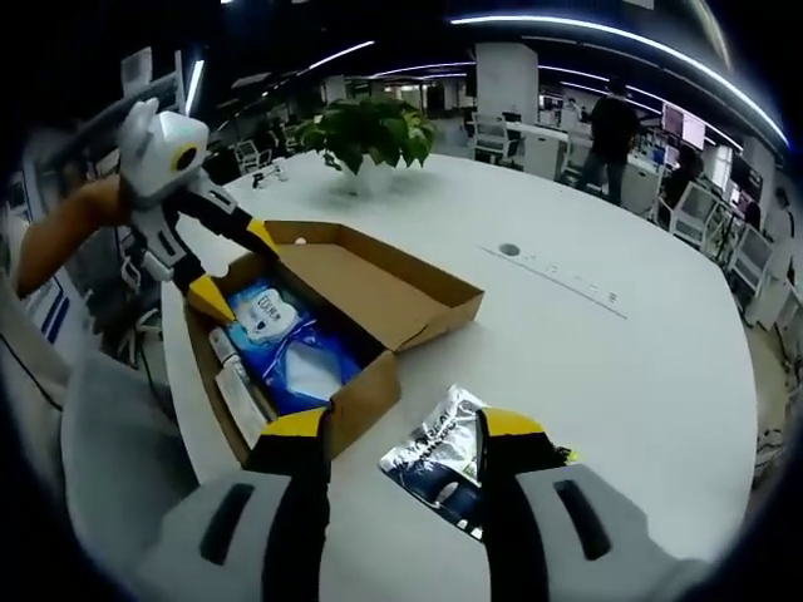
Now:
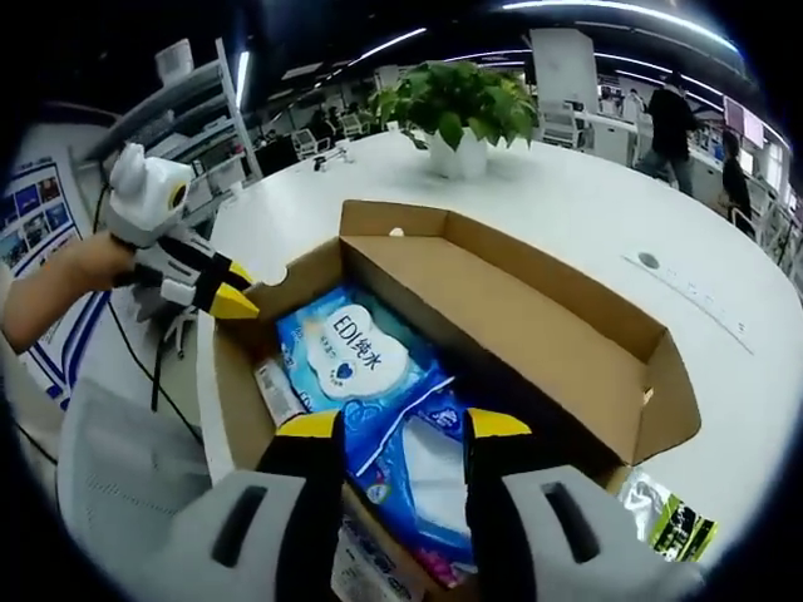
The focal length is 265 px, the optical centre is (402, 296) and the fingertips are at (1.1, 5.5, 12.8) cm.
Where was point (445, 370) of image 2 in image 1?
[313, 316]
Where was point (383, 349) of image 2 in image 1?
[283, 311]
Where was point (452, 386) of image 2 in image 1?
[316, 325]
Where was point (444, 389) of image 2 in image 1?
[311, 326]
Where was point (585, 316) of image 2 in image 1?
[423, 288]
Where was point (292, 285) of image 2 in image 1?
[232, 277]
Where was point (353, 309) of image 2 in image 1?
[269, 291]
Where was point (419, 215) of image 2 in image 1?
[318, 228]
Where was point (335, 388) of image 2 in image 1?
[255, 335]
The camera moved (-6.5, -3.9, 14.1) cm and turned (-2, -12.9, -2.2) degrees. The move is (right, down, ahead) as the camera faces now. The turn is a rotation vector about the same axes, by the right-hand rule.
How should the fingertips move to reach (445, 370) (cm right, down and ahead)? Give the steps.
In image 1: (313, 316)
Lens distortion: too large to triangulate
Depth ≈ 17.0 cm
Right of the camera ≈ 2.9 cm
Down from the camera ≈ 4.9 cm
Offset = (right, down, depth) − fingertips = (2.9, 4.9, 17.0) − (1.1, 5.5, 12.8) = (1.8, -0.6, 4.2) cm
Between the fingers? no
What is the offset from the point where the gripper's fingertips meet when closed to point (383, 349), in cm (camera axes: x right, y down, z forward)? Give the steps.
In image 1: (283, 311)
Lens distortion: small
With the camera's turn undone = (283, 311) rotated by (2, 12.9, 2.2) degrees = (349, 298)
Disparity in y = 298 − 349 = -51 px
Pixels from centre = 298 − 296 = 2 px
Depth = (focal length × move down − pixels from centre × move ahead) ÷ disparity = (265 × (-3.9) − 2 × 14.1) ÷ (-51) = (-1033.5 − 28.2) ÷ (-51) = -1061.7 ÷ (-51) = 20.8 cm
Right of the camera = (x − centre x) × depth ÷ focal length = (383 − 402) × 20.8 ÷ 265 = -1.5 cm
Down from the camera = (y − centre y) × depth ÷ focal length = (349 − 296) × 20.8 ÷ 265 = 4.2 cm
Offset = (right, down, depth) − fingertips = (-1.5, 4.2, 20.8) − (1.1, 5.5, 12.8) = (-2.6, -1.3, 8.0) cm
Between the fingers? no
